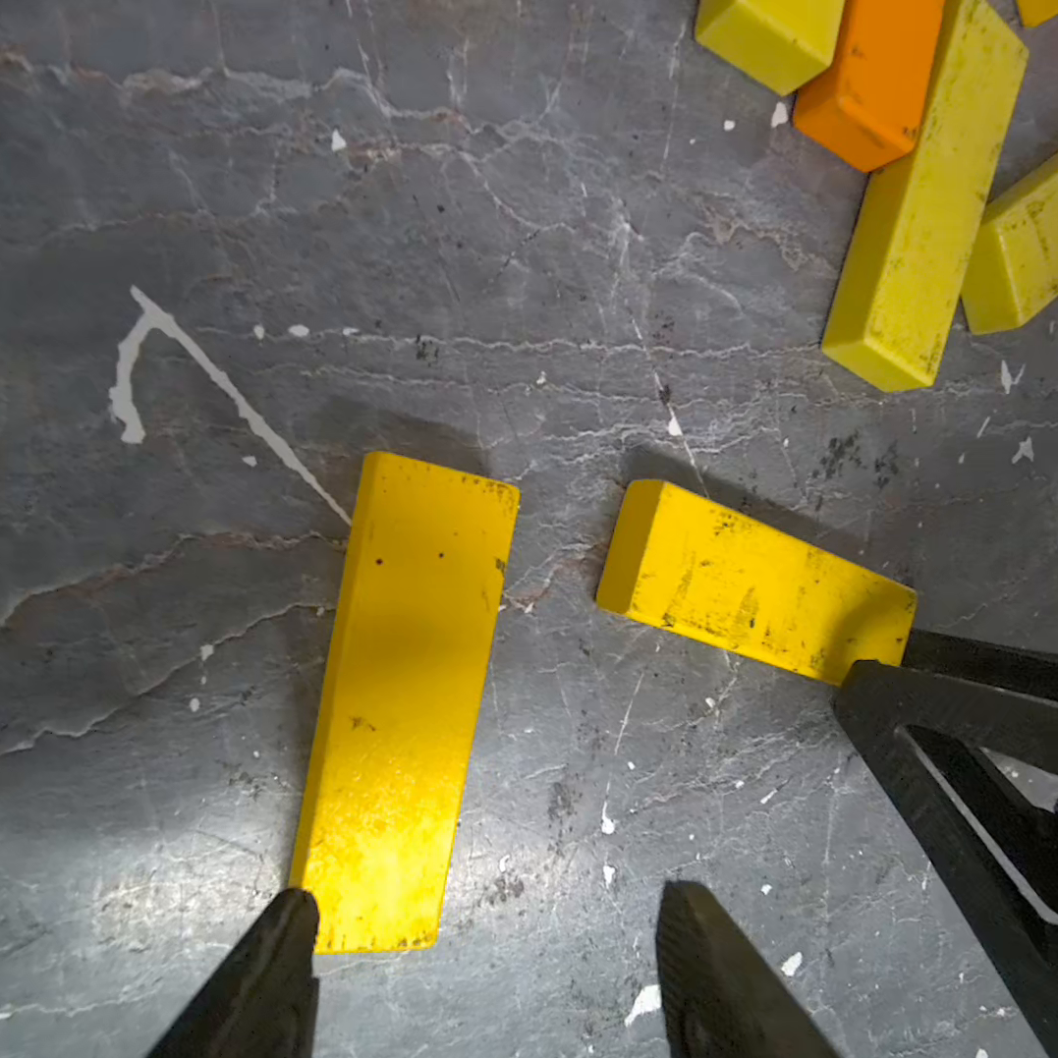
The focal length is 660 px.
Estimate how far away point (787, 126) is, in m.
0.166
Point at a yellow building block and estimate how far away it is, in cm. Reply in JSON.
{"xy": [920, 214], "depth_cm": 16.7}
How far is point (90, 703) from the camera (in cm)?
11.9
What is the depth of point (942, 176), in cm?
16.8
